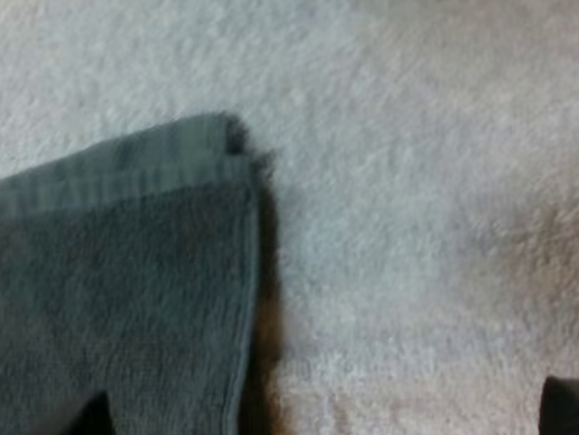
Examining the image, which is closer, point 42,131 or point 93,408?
point 93,408

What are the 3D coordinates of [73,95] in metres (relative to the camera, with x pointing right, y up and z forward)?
(-0.098, 0.055, 0.343)

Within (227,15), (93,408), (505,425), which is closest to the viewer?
(93,408)

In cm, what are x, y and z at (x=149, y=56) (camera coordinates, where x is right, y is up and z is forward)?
(-6.0, 6.8, 32.2)

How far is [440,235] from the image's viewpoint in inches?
9.91

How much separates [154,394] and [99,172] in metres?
0.096

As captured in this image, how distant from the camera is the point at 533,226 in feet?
0.777

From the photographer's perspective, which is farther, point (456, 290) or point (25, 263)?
point (25, 263)

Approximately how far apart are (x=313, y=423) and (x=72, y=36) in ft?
0.673

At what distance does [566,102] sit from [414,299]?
0.080m

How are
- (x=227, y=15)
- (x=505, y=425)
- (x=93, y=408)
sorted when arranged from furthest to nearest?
(x=227, y=15) → (x=505, y=425) → (x=93, y=408)

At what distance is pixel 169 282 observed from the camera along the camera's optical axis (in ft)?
0.940

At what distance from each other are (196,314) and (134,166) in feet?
0.222

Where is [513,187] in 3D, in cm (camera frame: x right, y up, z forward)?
(7.2, 1.0, 24.1)

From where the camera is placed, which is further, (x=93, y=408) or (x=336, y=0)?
(x=336, y=0)

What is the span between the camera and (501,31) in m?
0.247

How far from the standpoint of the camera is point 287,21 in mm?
288

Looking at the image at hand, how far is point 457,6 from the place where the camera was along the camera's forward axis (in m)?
0.255

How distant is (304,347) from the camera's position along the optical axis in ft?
0.903

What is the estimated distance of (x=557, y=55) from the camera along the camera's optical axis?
0.237 m

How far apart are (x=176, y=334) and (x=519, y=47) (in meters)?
0.158

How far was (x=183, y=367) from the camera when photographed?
0.279 meters

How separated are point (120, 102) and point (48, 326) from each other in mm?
102
